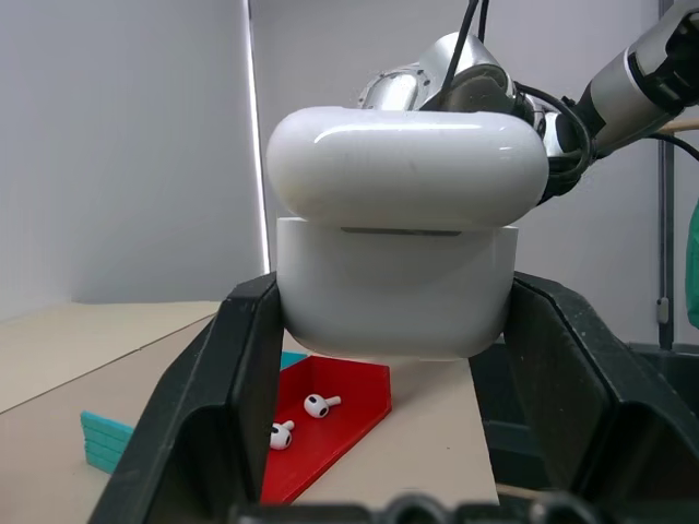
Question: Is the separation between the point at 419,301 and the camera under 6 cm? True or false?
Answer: False.

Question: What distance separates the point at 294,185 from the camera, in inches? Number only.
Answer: 3.0

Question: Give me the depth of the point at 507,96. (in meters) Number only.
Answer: 0.310

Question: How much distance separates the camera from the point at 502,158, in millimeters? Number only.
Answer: 72

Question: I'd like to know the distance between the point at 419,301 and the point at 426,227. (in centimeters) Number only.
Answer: 1.6

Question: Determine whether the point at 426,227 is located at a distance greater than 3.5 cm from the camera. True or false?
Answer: True.

